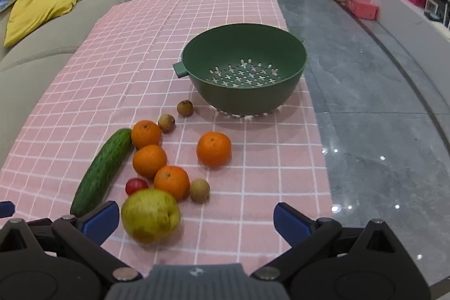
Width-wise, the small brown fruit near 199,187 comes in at 0.9 in.
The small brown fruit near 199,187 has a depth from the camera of 11.1 in.
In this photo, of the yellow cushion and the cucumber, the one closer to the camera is the cucumber.
